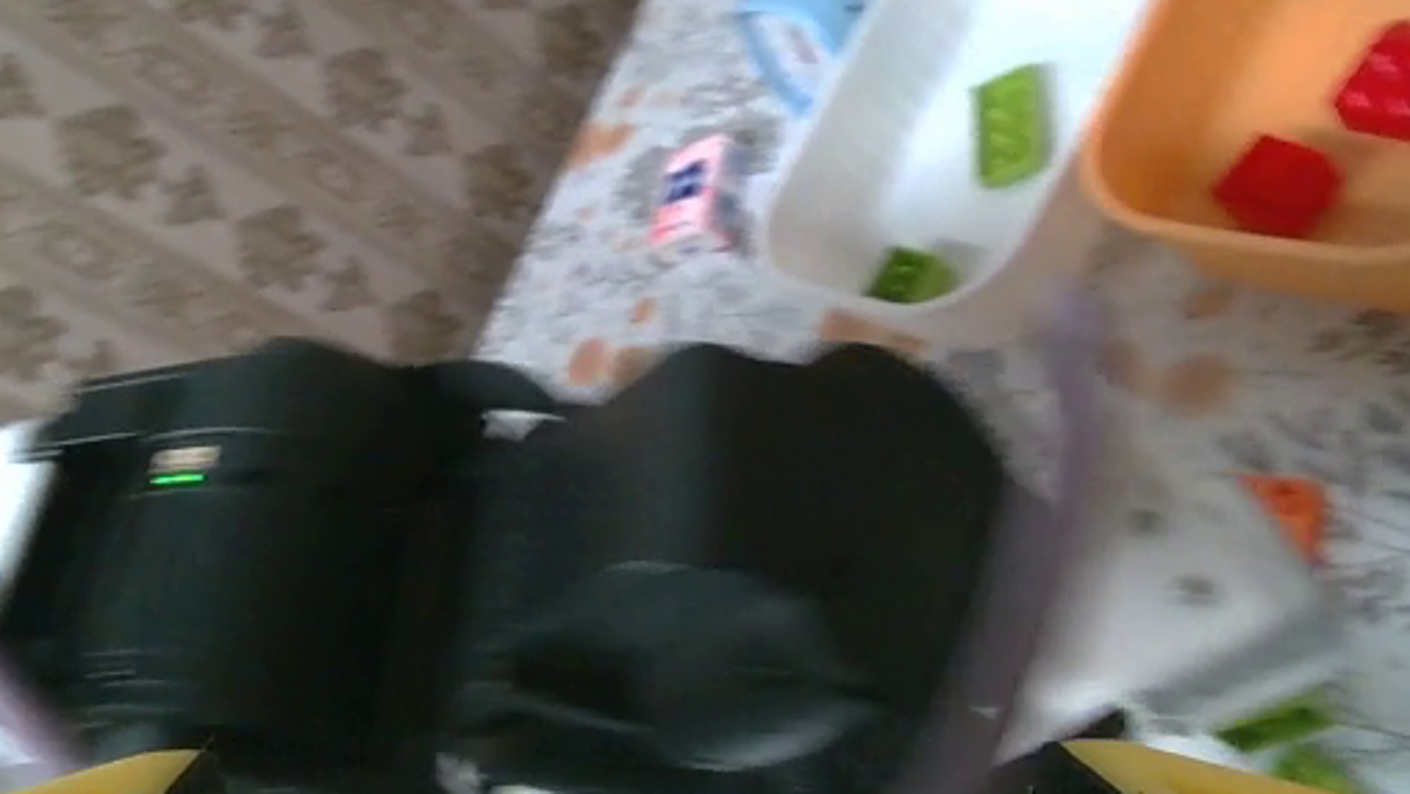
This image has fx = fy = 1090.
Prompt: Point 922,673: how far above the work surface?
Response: About 0.283 m

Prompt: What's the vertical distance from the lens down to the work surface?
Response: About 0.414 m

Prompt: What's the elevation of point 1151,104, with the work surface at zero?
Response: About 0.050 m

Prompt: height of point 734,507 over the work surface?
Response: About 0.314 m

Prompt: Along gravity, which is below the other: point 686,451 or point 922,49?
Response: Point 922,49

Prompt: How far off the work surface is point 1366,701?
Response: About 0.000 m

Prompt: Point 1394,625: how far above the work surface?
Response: About 0.000 m

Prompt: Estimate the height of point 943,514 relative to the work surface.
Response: About 0.278 m

